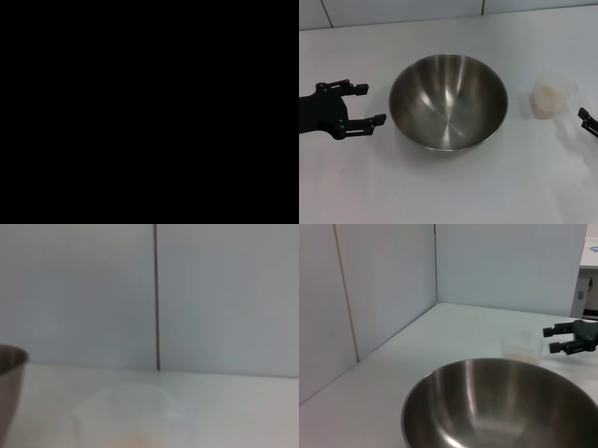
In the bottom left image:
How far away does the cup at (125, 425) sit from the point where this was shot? 15.0 inches.
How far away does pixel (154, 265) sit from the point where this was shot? 20.2 inches.
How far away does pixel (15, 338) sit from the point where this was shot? 25.0 inches.
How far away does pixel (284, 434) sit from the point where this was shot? 13.9 inches.
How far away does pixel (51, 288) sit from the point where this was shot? 22.8 inches.
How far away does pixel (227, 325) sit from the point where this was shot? 20.3 inches.
